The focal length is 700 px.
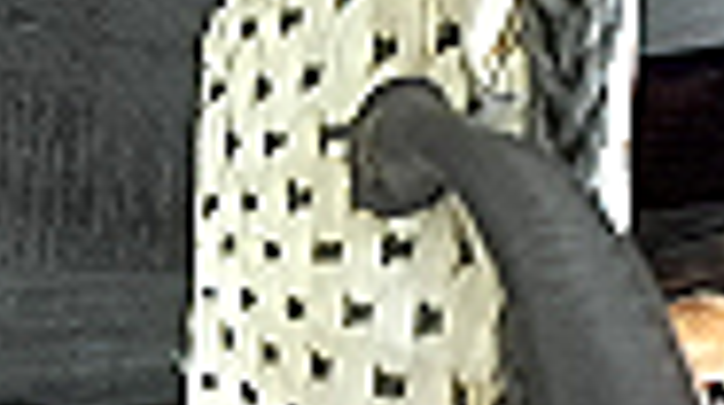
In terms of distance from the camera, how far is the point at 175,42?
674mm

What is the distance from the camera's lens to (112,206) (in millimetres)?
649

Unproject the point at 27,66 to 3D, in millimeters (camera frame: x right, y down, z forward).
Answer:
(-283, -115, 607)

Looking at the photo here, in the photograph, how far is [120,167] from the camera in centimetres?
65.1

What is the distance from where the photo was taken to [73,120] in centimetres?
62.8

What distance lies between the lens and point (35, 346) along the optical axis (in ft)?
2.026

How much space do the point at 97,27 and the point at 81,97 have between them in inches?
2.52

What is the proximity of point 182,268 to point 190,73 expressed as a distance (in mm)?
187

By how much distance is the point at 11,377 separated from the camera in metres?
0.608

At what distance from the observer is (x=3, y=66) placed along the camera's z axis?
1.959 ft

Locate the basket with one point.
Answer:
[338,354]

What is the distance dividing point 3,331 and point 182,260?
0.166m

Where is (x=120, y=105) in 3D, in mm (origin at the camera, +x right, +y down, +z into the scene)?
(-220, -88, 649)

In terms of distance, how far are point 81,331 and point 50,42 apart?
0.839 ft

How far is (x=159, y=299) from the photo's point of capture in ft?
2.217
